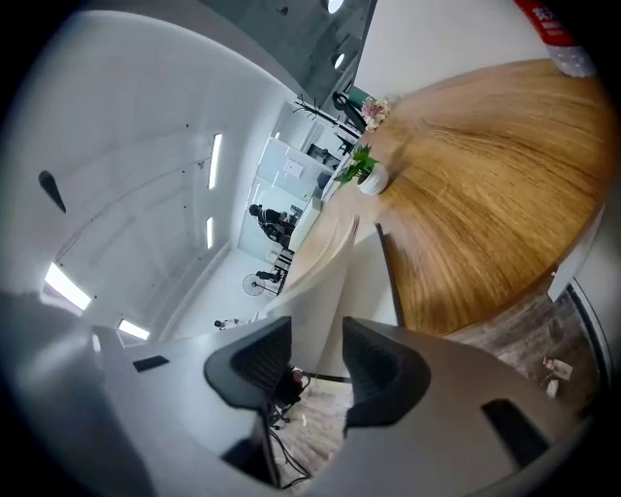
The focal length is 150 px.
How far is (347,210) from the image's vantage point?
385 mm

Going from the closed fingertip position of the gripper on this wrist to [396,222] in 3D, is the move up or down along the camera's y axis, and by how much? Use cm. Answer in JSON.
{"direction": "up", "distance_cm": 8.4}

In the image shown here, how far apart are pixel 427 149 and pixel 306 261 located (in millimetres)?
480

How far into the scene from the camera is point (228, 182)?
11.636ft

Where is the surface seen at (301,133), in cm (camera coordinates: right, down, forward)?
(-34.4, -285.6, 319.7)

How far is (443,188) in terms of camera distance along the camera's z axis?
0.12m

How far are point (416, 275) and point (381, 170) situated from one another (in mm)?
191

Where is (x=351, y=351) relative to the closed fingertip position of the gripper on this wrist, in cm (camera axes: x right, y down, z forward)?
(3.1, 1.5, -2.5)

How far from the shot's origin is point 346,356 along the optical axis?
0.09 metres

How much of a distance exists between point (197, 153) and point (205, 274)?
3.60 m

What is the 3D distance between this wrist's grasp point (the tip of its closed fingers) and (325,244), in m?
0.33

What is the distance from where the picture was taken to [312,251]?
52.4cm

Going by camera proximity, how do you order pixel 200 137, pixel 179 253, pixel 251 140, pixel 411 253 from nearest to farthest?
pixel 411 253 < pixel 200 137 < pixel 251 140 < pixel 179 253

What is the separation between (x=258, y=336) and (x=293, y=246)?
84.8 centimetres

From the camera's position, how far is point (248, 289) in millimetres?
4580

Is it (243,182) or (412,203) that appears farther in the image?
(243,182)

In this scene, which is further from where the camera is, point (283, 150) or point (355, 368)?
point (283, 150)

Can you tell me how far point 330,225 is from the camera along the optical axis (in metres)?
0.47

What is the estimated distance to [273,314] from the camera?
13.7 cm

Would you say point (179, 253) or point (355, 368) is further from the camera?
point (179, 253)

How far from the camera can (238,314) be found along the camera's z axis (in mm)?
4009

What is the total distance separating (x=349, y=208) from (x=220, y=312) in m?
5.02

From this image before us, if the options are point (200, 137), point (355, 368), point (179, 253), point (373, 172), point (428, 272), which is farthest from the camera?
point (179, 253)

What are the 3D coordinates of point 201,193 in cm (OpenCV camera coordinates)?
(-310.8, -143.3, 332.3)

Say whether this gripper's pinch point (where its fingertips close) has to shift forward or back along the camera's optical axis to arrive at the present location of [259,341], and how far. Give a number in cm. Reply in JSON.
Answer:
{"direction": "back", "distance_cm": 4.2}

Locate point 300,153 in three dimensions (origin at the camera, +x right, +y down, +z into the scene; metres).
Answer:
(-0.342, -2.175, 3.137)

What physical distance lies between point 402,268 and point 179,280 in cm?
568.0
